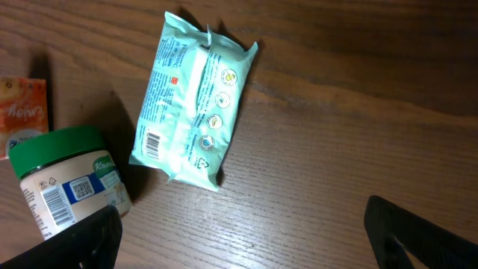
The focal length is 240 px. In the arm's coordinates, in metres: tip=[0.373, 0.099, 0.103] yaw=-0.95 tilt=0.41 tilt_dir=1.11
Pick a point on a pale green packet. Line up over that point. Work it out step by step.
Pale green packet: pixel (187, 120)
Spot straight below the gripper: (264, 165)
Gap right in the image ≈ -0.061 m
Gap up in the image ≈ 0.039 m
Image right, in the arm's axes = (cos(yaw), sin(yaw)) = (cos(-0.95), sin(-0.95)) = (0.582, -0.813)
Image up, in the arm's axes = (-sin(yaw), cos(yaw)) = (0.813, 0.582)
Move = gap right · image right + gap up · image up = -0.061 · (0.582, -0.813) + 0.039 · (0.813, 0.582) = (-0.004, 0.072) m
New position = tip + move = (0.373, 0.099) + (-0.004, 0.072) = (0.369, 0.171) m
Distance to move = √((-0.004)² + 0.072²) = 0.072 m
Lined up before the move (within 0.02 m)? 0.072 ≥ 0.02, so no
